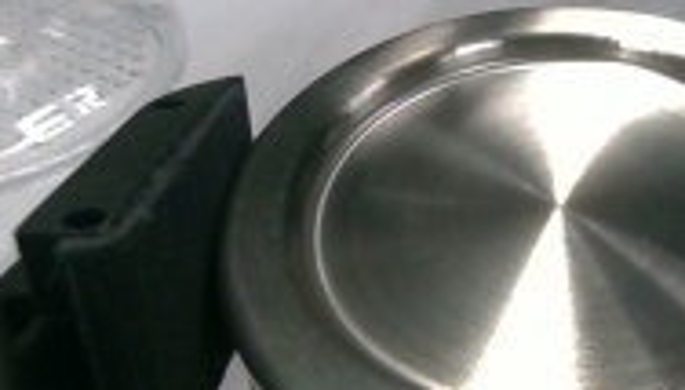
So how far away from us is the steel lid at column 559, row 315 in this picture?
The camera depth at the steel lid at column 559, row 315 is 8.0 centimetres.
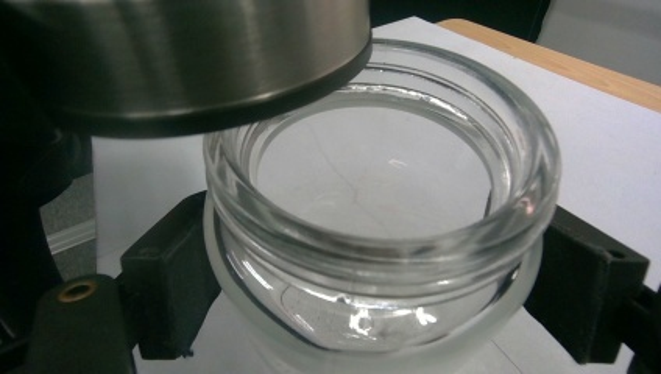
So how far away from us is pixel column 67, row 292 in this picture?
The camera depth at pixel column 67, row 292 is 6.2 centimetres.
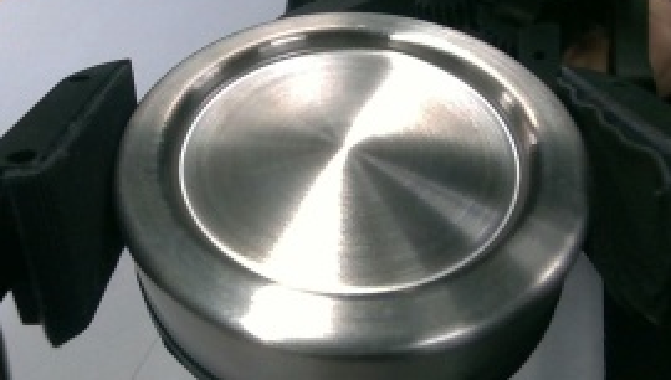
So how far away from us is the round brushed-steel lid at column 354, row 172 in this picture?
The camera depth at the round brushed-steel lid at column 354, row 172 is 8.8 centimetres.
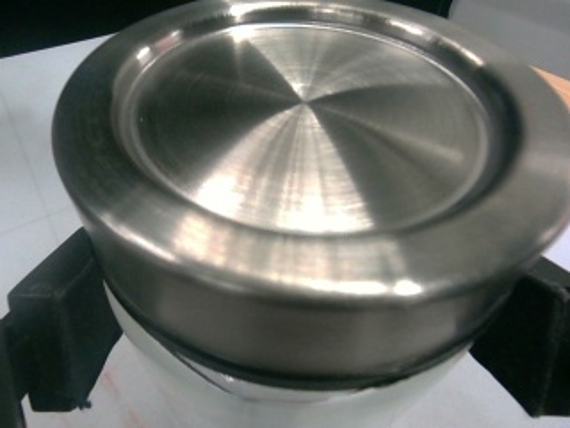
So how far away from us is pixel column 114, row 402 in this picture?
The camera depth at pixel column 114, row 402 is 16.1 centimetres.
